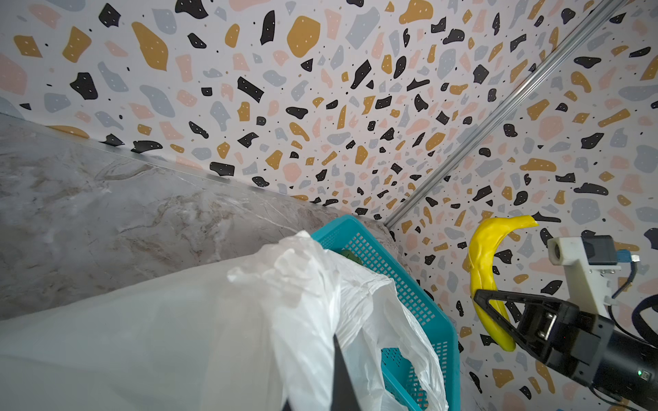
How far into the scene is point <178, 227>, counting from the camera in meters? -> 0.404 m
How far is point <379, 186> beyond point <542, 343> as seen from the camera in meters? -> 0.551 m
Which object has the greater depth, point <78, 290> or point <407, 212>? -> point <407, 212>
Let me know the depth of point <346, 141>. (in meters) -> 0.625 m
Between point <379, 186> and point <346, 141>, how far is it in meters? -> 0.238 m
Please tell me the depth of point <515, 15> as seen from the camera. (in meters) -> 0.522 m
